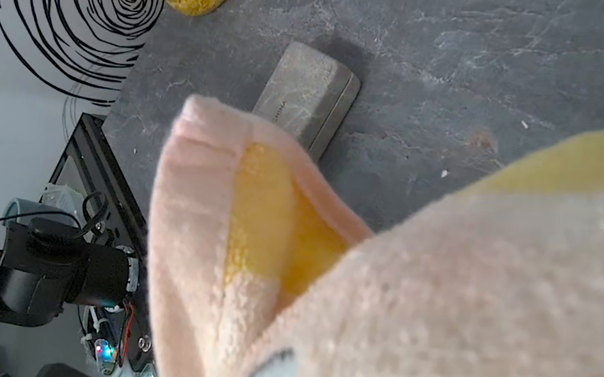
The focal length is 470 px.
> Compute the depth of the point at (x=439, y=90) in camera coordinates.
13.3 inches
> Depth reading at the point at (x=79, y=313)?
22.6 inches
> Less than 20 inches between the lens and the point at (x=59, y=45)?
no
> In this picture, how far from the camera is the point at (x=76, y=316)?
22.9 inches
> How far off is the point at (x=266, y=250) from whoever took this picture?
3.4 inches
> Tell me how far into the scene the point at (x=293, y=1) sits, measured from the camera.
18.2 inches
> From the point at (x=439, y=90), how far is the point at (x=266, y=250)?
11.1 inches
